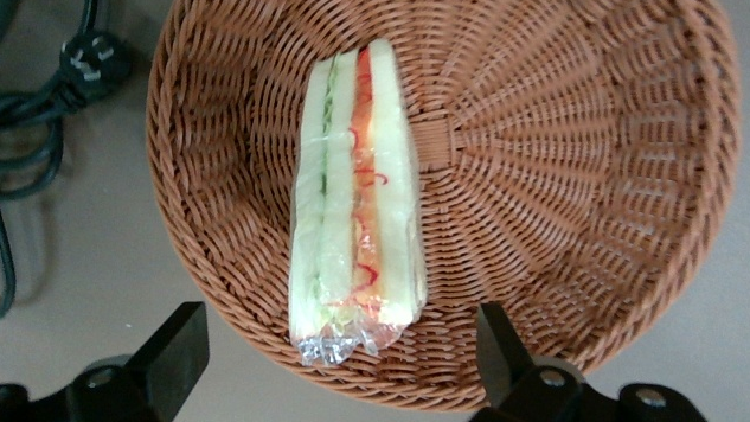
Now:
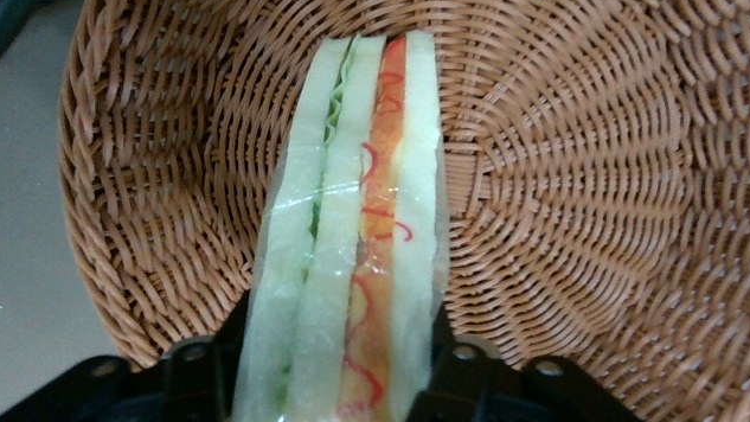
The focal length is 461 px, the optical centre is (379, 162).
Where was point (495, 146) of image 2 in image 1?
[458, 107]
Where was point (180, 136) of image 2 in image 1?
[230, 160]
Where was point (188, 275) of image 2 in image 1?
[261, 260]
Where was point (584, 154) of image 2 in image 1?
[525, 95]
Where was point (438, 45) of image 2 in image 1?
[397, 45]
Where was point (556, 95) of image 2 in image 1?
[492, 58]
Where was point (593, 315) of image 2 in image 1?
[570, 217]
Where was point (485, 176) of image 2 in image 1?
[456, 131]
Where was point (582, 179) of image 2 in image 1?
[529, 114]
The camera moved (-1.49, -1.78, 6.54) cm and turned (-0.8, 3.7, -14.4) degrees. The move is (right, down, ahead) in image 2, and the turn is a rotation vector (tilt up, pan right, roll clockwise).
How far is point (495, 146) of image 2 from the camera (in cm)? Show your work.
Match in image 1: (458, 107)
Lens distortion: small
With the camera's turn undone = (458, 107) rotated by (0.8, -3.7, 14.4) degrees = (440, 119)
Disparity in x = 440 - 495 = -55 px
Pixels from centre = 440 - 379 = 61 px
Depth = (focal length * move right - pixels from centre * move ahead) / disparity = (461 * (-1.49) - 61 * 6.54) / (-55) = (-686.89 - 398.94) / (-55) = -1085.83 / (-55) = 19.7 cm
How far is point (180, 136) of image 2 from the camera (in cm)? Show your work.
Match in image 1: (230, 160)
Lens distortion: small
With the camera's turn undone = (230, 160) rotated by (0.8, -3.7, 14.4) degrees = (203, 112)
Disparity in y = 112 - 136 = -24 px
Pixels from centre = 112 - 162 = -50 px
Depth = (focal length * move down - pixels from centre * move ahead) / disparity = (461 * (-1.78) - (-50) * 6.54) / (-24) = (-820.58 - (-327)) / (-24) = -493.58 / (-24) = 20.6 cm
